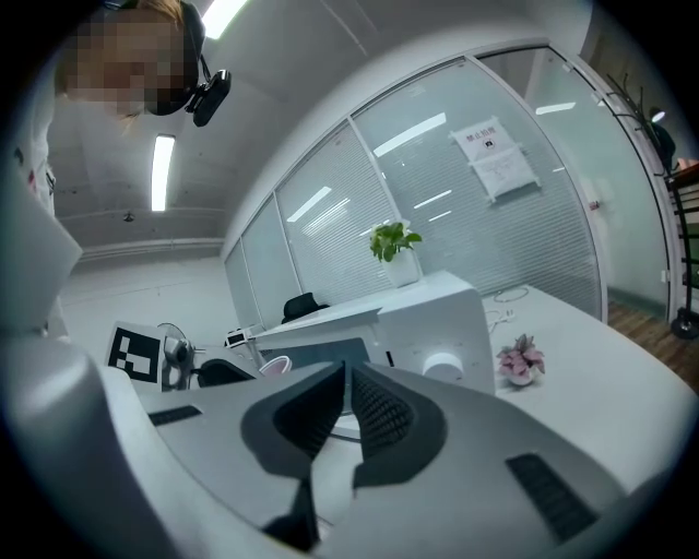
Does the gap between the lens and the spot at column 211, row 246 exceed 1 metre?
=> Yes.
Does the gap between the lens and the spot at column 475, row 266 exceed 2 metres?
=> No.
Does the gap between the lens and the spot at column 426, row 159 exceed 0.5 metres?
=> Yes.
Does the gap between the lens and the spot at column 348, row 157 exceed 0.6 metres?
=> Yes.
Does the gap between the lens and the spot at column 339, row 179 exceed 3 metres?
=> No.
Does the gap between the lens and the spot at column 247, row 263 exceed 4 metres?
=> No.
